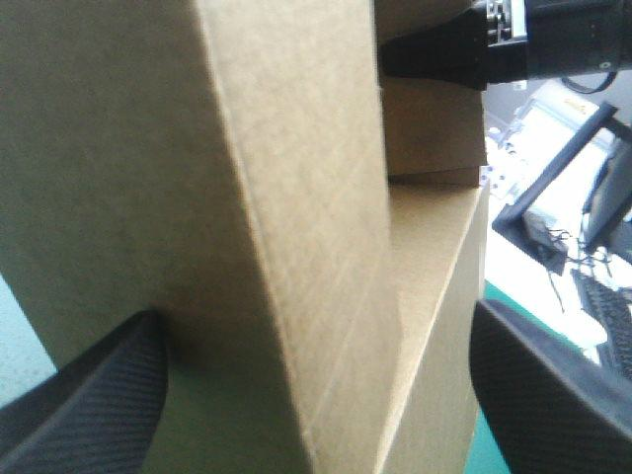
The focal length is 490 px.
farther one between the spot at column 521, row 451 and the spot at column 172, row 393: spot at column 172, row 393
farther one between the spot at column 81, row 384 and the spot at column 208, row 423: spot at column 208, row 423
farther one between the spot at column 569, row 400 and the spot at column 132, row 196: spot at column 132, row 196
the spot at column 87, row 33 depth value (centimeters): 8.8
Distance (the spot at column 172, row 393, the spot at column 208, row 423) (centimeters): 1.3
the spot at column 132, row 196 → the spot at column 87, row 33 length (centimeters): 3.2
